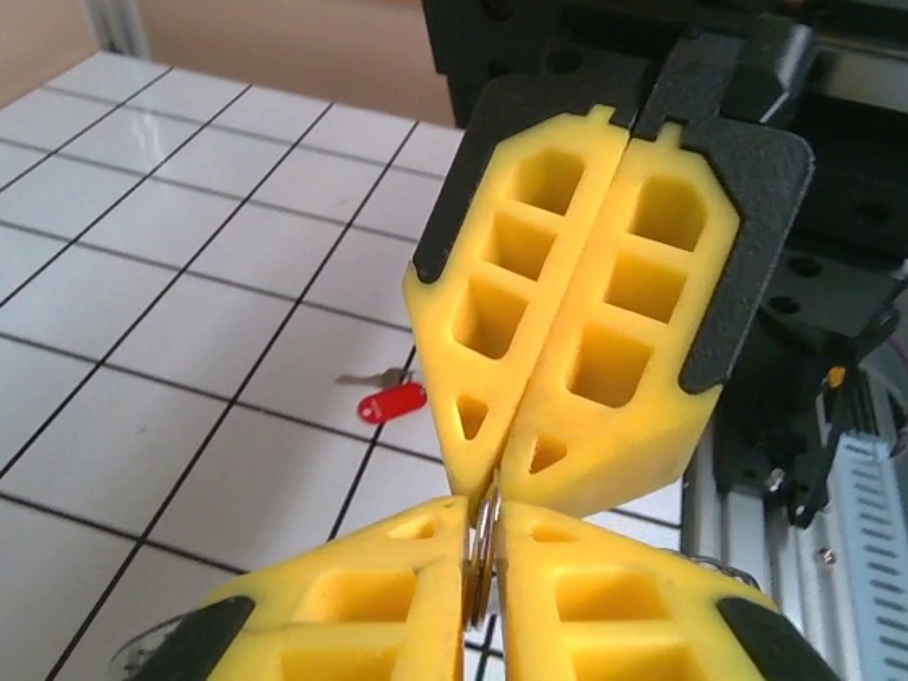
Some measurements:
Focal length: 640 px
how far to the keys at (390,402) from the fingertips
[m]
Around 0.347m to the keys at (390,402).

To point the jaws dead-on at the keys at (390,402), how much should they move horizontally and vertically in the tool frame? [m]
Shift 0.061m left and 0.185m down.

